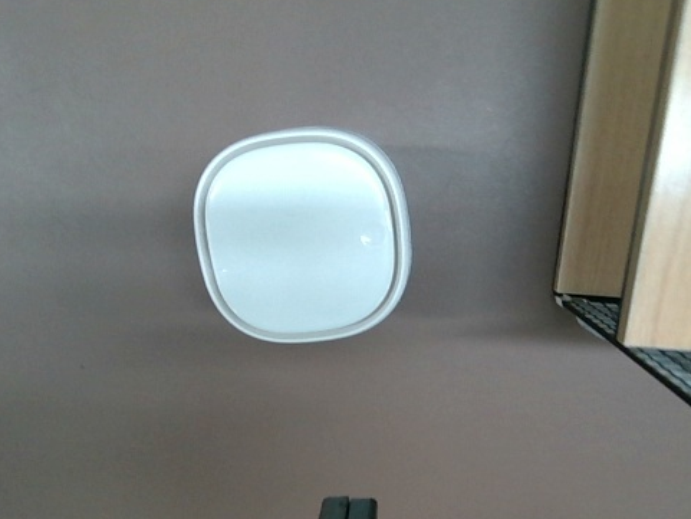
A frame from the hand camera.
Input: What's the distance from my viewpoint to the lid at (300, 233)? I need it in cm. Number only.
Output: 34.3
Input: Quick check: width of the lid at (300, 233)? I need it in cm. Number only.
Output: 13.3
